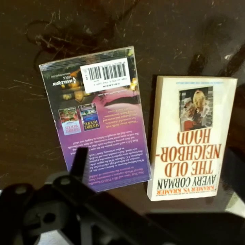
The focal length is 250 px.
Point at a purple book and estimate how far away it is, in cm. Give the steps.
Location: (109, 122)
Endpoints: (85, 54), (111, 188)
Span in the image = √((111 - 85)² + (188 - 54)²) = 136 px
True span ≈ 17.5 cm
Depth = focal length · true span / span in the image = 250 · 17.5 / 136 = 32.2 cm
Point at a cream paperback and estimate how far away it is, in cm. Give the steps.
Location: (194, 143)
Endpoints: (186, 198), (197, 76)
Span in the image = √((197 - 186)² + (198 - 76)²) = 122 px
True span ≈ 17.7 cm
Depth = focal length · true span / span in the image = 250 · 17.7 / 122 = 36.3 cm
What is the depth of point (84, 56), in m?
0.273
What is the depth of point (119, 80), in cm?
28.8
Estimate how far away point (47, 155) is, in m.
0.330
